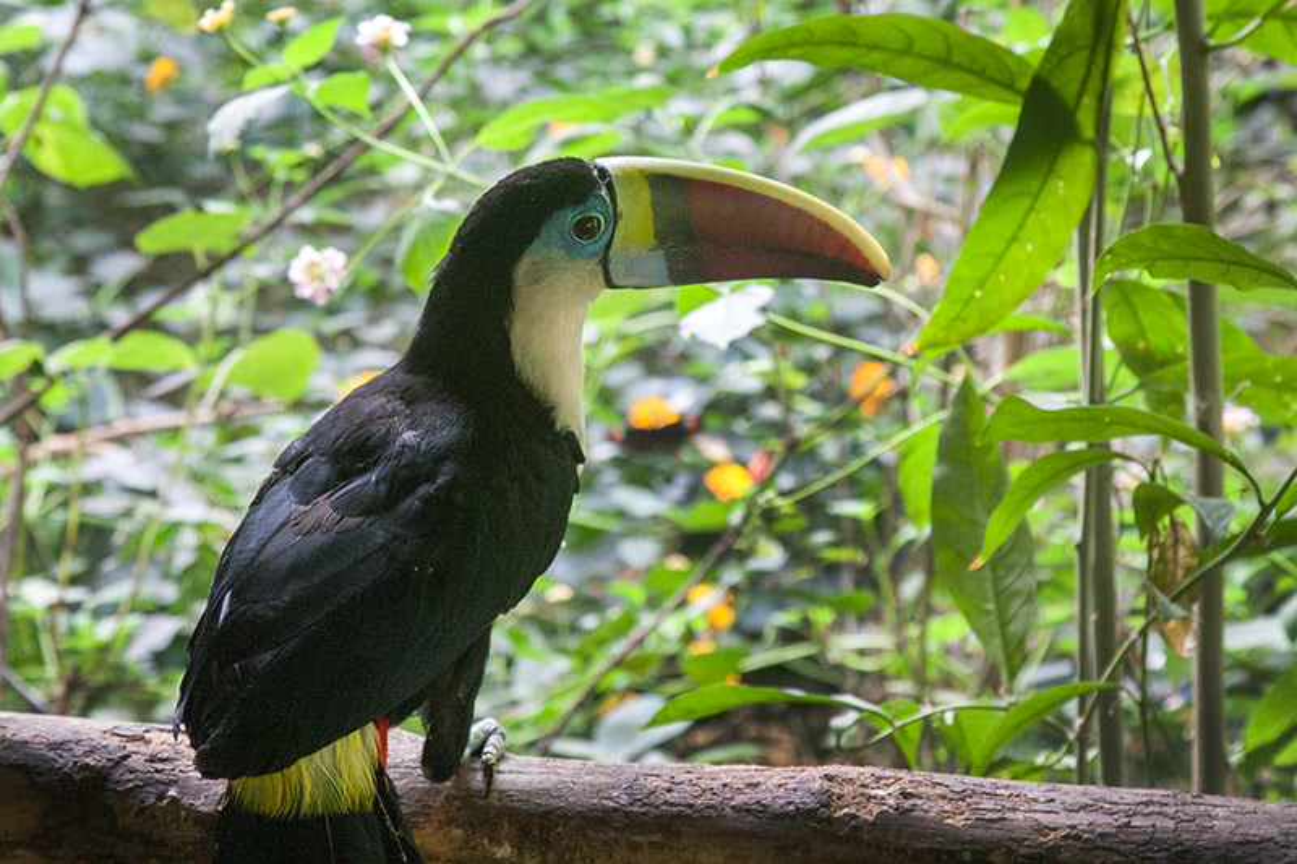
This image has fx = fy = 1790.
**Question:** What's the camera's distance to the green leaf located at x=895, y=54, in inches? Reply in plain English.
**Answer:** About 37.7 inches from the camera.

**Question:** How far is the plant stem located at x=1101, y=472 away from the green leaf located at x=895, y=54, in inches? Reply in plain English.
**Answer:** Looks like 10.3 inches.

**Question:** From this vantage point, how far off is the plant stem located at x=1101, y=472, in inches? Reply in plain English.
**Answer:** It's about 39.6 inches away.

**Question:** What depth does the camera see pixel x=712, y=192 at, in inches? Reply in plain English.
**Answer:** 40.6 inches from the camera.

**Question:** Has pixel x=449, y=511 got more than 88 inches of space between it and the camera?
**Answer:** No.

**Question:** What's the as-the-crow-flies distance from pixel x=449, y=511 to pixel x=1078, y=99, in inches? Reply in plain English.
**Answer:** 15.7 inches or so.

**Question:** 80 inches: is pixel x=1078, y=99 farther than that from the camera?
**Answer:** No.

